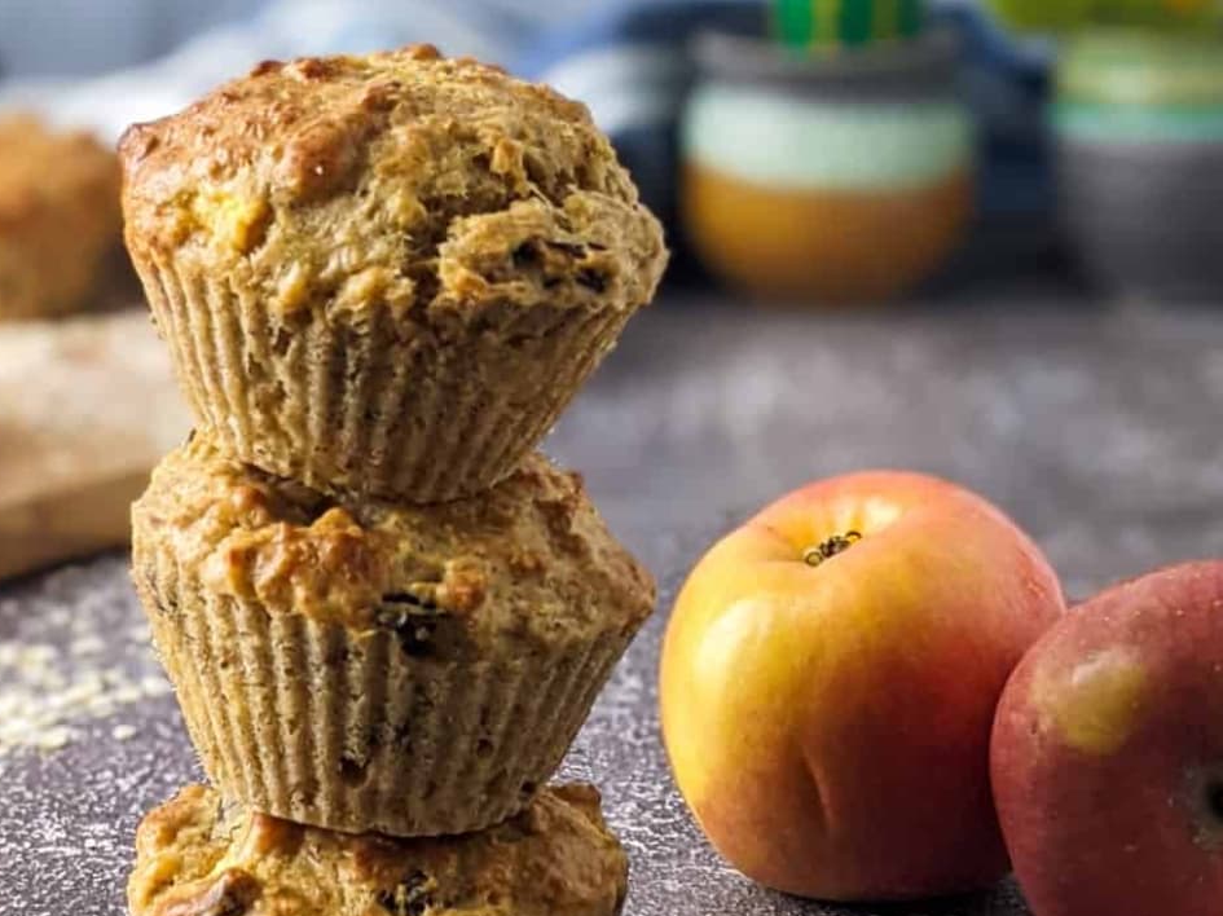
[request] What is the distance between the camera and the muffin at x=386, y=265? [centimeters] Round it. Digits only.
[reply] 44
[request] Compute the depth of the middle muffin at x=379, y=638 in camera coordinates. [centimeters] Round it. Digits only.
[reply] 45
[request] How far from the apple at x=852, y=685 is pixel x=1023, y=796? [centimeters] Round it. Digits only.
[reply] 4
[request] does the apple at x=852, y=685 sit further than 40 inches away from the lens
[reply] no
